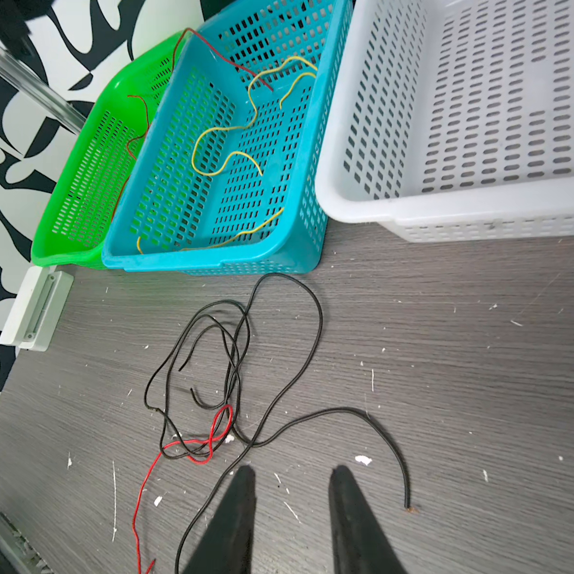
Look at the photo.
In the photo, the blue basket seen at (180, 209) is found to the left of the gripper.
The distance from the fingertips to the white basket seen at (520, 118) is 32 centimeters.
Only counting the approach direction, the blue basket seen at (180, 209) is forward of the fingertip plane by 36 centimeters.
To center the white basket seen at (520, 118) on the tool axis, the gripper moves 18 centimeters to the right and 9 centimeters up.
